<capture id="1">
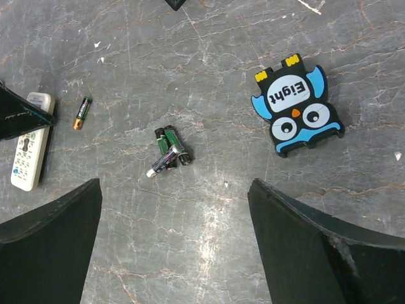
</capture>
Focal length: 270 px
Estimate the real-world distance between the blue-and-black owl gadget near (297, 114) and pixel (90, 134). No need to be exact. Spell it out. two hundred thirty-nine millimetres
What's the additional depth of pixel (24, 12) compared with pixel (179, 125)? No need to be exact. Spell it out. one hundred fifty-four millimetres
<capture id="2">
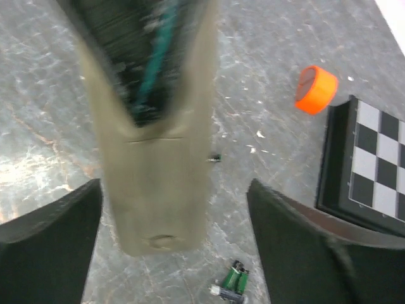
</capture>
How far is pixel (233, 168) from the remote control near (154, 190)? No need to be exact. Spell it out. two hundred twenty-six millimetres
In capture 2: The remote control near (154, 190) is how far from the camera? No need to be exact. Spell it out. one hundred nineteen millimetres
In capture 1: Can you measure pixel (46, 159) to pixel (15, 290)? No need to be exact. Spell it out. three hundred thirty-six millimetres
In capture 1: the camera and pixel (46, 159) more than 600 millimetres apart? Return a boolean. false
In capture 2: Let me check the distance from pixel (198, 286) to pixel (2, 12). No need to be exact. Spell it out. three hundred sixty-eight millimetres
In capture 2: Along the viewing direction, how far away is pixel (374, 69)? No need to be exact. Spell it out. four hundred seventy-seven millimetres
